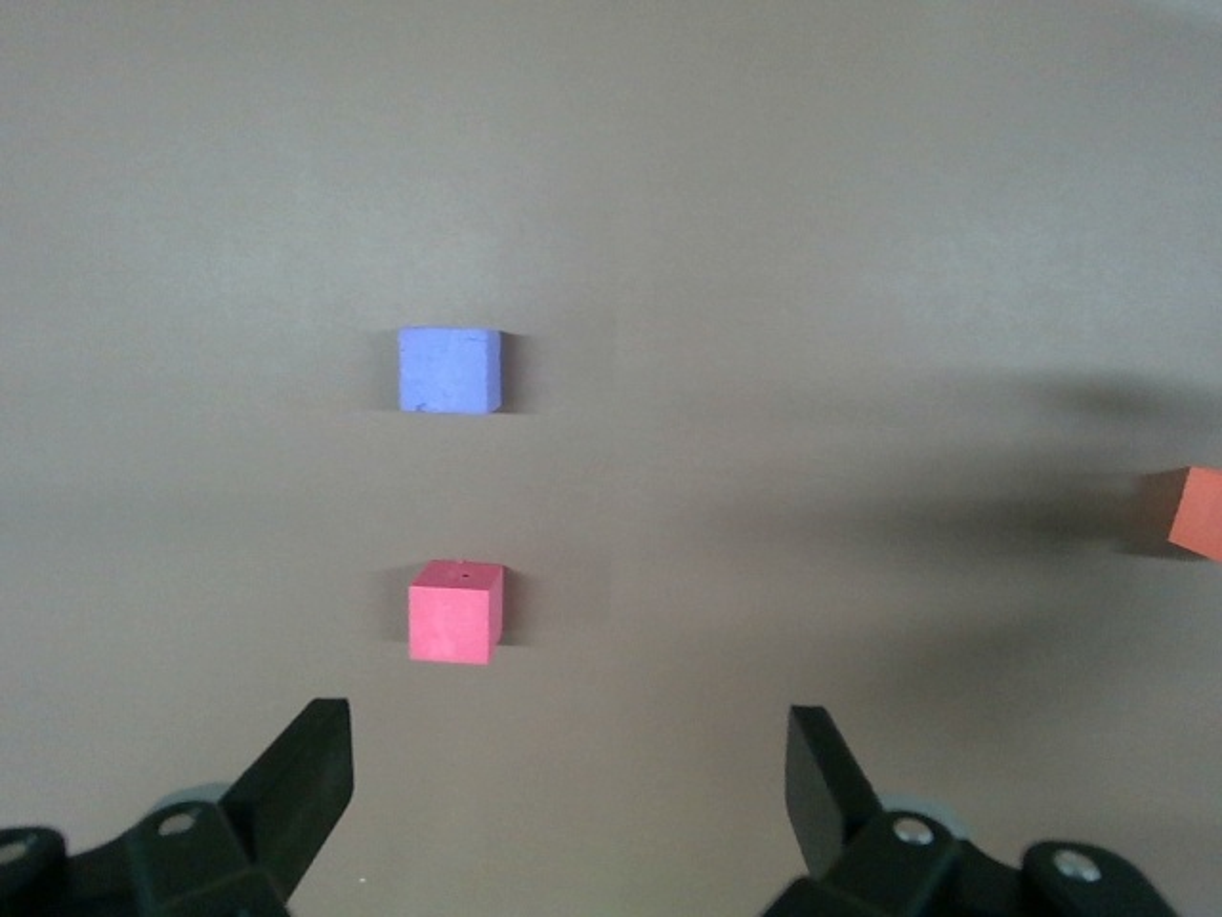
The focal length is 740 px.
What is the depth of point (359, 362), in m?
0.573
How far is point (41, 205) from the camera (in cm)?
55.5
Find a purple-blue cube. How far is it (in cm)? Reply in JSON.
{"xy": [453, 369], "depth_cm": 51.3}
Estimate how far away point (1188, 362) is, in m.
0.562
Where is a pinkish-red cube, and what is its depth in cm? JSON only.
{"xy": [455, 612], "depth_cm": 54.9}
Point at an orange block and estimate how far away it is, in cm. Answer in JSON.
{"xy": [1194, 512], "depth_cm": 56.4}
